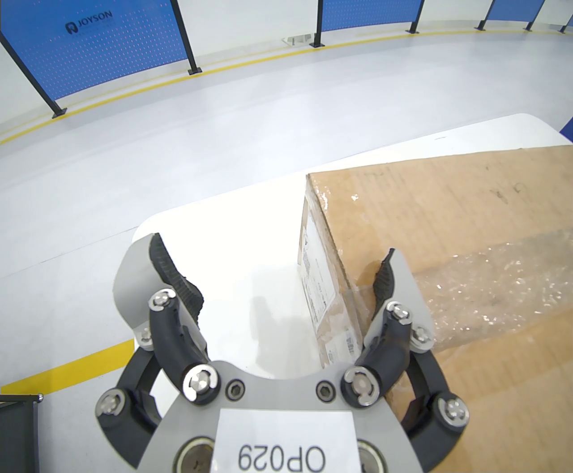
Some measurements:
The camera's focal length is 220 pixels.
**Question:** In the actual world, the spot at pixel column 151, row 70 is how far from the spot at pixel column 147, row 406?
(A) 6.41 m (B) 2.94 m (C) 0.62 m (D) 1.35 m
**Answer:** B

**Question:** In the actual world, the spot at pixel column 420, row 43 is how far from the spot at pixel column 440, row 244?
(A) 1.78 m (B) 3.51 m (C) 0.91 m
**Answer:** B

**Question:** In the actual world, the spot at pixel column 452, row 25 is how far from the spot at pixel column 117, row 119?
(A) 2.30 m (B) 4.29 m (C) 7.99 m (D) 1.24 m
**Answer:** B

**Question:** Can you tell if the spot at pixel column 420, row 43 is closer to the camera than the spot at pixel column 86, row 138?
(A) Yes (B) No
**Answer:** B

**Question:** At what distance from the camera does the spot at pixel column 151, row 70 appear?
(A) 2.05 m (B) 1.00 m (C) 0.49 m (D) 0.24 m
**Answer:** A

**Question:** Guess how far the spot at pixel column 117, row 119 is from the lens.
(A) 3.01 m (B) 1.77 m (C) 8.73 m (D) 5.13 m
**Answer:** B

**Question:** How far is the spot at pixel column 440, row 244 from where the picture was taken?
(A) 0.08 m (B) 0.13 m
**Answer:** B

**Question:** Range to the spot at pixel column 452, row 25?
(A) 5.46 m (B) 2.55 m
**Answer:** B

